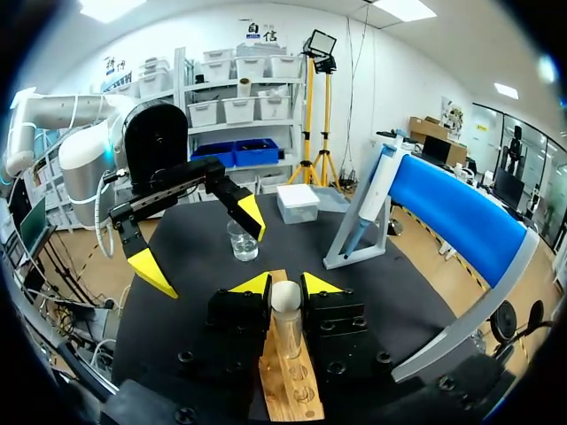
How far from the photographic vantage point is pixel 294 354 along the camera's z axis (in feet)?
0.524

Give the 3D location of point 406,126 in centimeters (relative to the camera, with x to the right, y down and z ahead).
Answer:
(202.5, -138.6, 250.1)

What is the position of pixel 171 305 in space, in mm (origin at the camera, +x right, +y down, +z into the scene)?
(-234, 199, 285)

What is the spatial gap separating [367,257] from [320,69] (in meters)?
1.984

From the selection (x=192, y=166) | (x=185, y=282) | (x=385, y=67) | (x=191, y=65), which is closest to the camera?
(x=192, y=166)

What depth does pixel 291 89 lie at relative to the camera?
1.830 m

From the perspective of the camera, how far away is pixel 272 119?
161.3cm

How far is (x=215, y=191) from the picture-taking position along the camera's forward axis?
0.182 meters

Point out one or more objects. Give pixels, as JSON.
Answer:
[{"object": "beaker", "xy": [242, 241]}]

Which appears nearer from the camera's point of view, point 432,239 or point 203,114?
point 203,114

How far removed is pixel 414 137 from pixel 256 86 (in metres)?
2.652

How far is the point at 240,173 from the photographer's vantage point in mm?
2028

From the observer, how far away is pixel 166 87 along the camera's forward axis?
133.6 centimetres

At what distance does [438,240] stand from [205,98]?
2.992m

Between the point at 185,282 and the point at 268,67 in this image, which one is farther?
the point at 268,67

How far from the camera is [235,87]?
5.507ft

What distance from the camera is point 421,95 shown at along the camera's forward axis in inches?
88.71

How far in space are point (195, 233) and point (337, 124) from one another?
7.569ft
